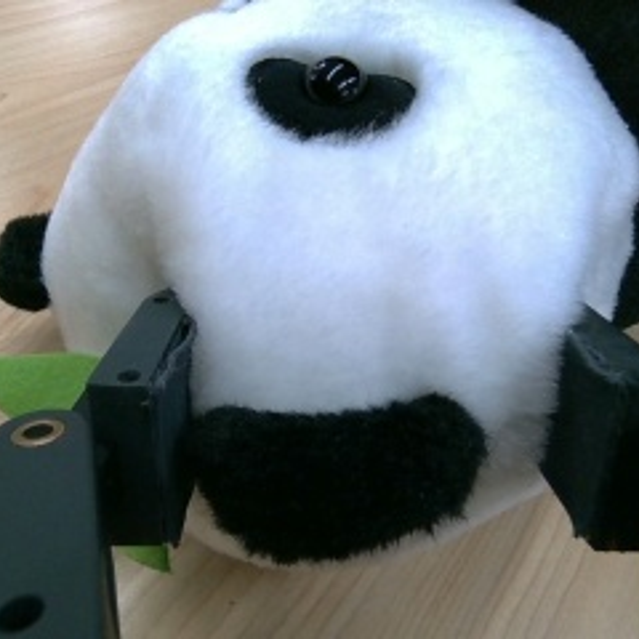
(1) How far are the round black ear at (17,272) and the green felt leaf at (30,382) from each other in cm? Use a full sentence.
Solution: The distance of the round black ear at (17,272) from the green felt leaf at (30,382) is about 4.1 cm.
(2) What's the glossy black eye at (334,75)'s width in cm? Use a full sentence.
Solution: The true width of the glossy black eye at (334,75) is 1.0 cm.
(3) Tell me the distance between the camera and the round black ear at (17,272). Report lengths in cm. Use a full sentence.
Solution: The image puts the round black ear at (17,272) at a depth of 15.8 cm.
(4) If I'm looking through this camera, how far away is the glossy black eye at (334,75) in cm? Use a full sentence.
Solution: The range from the camera to the glossy black eye at (334,75) is 10.1 cm.
(5) Who is nearer to the camera, the toy panda or the green felt leaf at (30,382)? Use a full sentence.
Solution: Looking at the toy panda and the green felt leaf at (30,382), what sits nearer the lens is the toy panda.
